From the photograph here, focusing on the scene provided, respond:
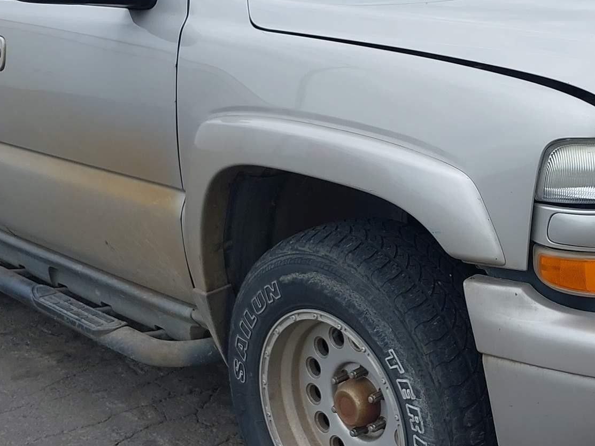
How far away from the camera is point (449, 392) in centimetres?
239

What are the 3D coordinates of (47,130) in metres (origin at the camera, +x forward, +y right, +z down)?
(3.61, -0.78, -0.29)

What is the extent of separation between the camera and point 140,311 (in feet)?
11.6

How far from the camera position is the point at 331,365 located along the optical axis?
2.82 m

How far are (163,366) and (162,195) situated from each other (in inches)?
19.7

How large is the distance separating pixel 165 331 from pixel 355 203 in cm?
82

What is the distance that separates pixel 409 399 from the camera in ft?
8.11

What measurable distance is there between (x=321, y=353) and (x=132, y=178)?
818 millimetres

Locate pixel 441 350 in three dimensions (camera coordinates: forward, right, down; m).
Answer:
(2.40, 0.31, 0.27)

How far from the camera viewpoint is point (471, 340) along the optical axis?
2440 millimetres

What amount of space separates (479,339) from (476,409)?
0.68 feet

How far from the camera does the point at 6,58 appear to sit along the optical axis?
3753mm

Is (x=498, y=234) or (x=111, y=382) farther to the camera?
(x=111, y=382)

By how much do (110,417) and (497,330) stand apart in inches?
80.7

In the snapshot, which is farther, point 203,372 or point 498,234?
point 203,372

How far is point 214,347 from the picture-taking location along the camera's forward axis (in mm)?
3284

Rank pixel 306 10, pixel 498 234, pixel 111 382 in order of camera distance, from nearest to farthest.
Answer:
pixel 498 234 < pixel 306 10 < pixel 111 382

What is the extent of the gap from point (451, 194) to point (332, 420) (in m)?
0.89

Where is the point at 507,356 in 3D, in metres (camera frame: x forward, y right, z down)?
(2.23, 0.42, 0.27)

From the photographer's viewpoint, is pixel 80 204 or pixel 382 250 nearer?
pixel 382 250

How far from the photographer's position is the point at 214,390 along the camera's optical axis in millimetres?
4059

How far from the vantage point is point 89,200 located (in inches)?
137

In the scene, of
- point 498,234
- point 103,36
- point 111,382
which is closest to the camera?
point 498,234
